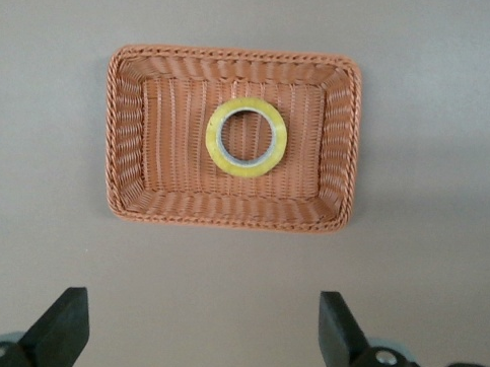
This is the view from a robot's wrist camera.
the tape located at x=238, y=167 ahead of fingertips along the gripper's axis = 41cm
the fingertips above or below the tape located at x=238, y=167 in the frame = Below
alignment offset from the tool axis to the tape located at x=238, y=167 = Right: 2cm; up: 2cm
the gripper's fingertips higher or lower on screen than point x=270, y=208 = Lower
